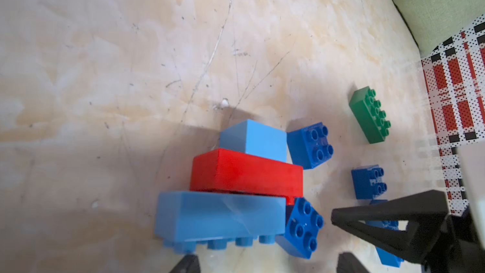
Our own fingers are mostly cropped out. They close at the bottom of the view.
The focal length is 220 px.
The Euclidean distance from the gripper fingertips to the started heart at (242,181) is 38 mm.
